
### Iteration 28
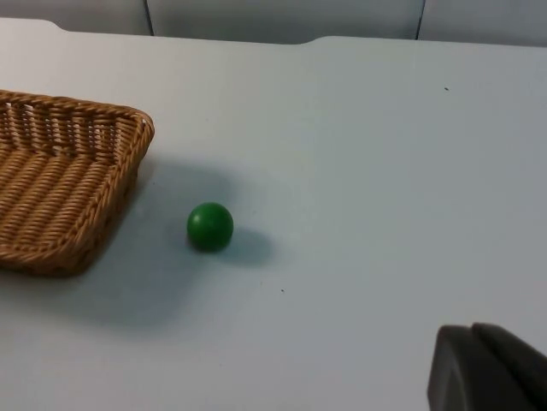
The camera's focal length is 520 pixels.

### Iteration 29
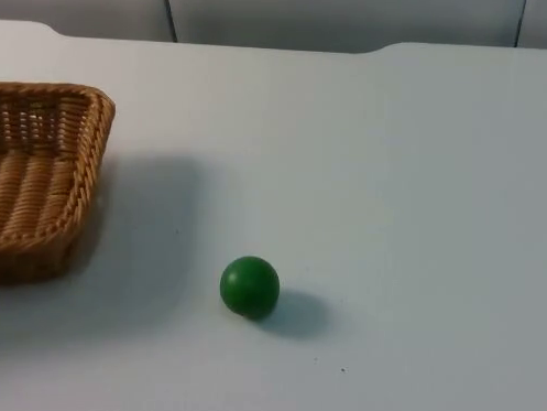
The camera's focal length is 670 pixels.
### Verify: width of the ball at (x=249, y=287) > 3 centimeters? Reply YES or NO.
YES

